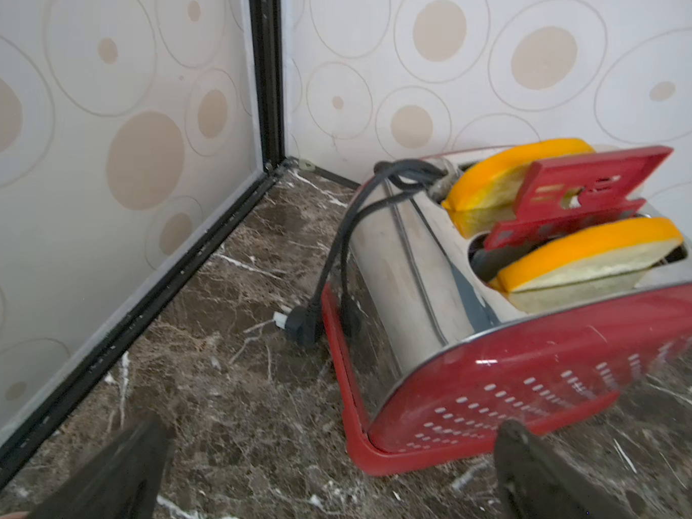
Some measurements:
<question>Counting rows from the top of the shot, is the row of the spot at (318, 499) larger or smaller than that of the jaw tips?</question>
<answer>larger</answer>
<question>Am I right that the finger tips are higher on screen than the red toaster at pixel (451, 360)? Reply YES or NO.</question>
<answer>NO</answer>
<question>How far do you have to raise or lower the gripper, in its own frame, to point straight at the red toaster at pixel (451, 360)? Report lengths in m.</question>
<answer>down: 0.042 meters</answer>
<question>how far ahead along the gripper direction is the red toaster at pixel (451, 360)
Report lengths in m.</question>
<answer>0.072 meters</answer>
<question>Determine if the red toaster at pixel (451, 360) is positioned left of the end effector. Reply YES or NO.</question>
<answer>NO</answer>
